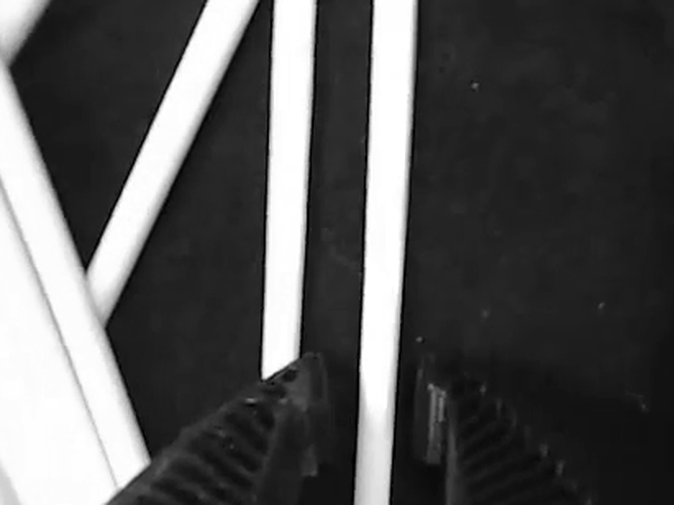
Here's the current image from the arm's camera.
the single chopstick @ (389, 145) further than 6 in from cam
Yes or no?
No
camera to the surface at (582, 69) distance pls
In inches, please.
4.2 in
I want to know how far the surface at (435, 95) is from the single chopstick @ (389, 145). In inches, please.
0.4 in
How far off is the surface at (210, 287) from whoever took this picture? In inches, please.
4.6 in
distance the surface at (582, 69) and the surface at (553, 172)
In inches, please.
0.6 in
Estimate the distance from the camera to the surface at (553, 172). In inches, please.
4.4 in
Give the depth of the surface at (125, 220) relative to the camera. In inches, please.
4.4 in
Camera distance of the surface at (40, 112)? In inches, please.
4.4 in
